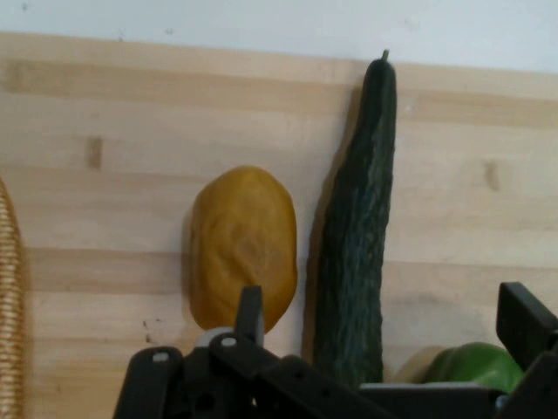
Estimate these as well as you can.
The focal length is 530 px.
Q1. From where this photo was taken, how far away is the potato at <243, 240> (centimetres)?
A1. Looks like 25.1 centimetres.

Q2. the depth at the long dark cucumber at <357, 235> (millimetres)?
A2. The depth is 282 millimetres.

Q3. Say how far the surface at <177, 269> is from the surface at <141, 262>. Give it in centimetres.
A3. Around 2.0 centimetres, point to point.

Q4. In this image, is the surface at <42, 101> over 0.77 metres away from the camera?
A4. no

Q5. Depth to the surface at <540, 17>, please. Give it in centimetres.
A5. Approximately 40.6 centimetres.

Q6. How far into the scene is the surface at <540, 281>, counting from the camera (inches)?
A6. Somewhere near 12.7 inches.

